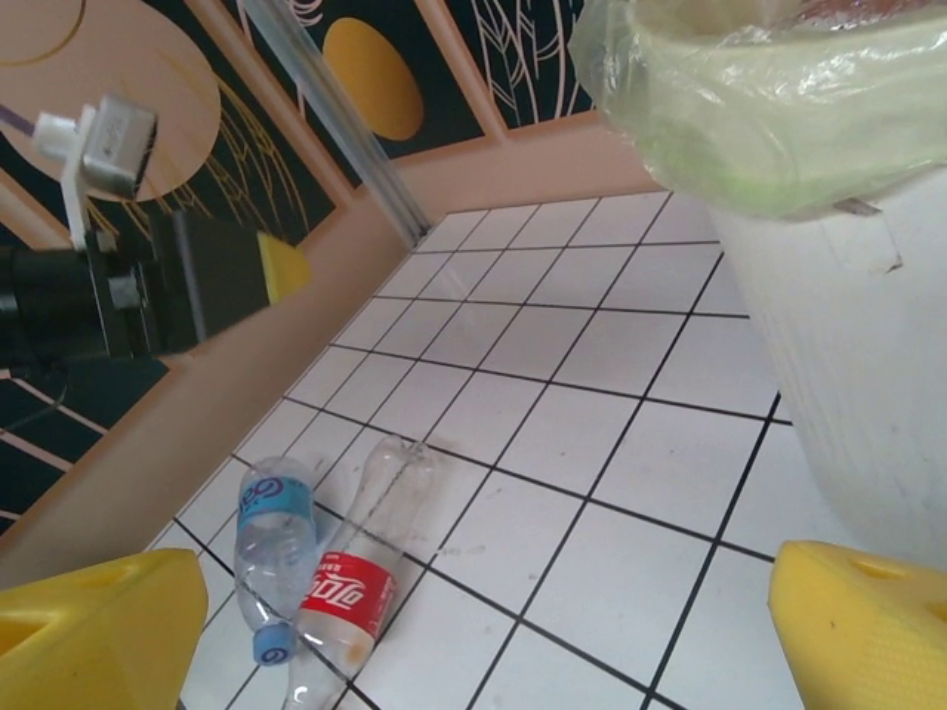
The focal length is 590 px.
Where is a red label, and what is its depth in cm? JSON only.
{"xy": [352, 590], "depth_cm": 42.3}
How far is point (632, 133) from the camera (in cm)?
21.3
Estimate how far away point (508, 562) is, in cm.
43.6
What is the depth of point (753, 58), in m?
0.140
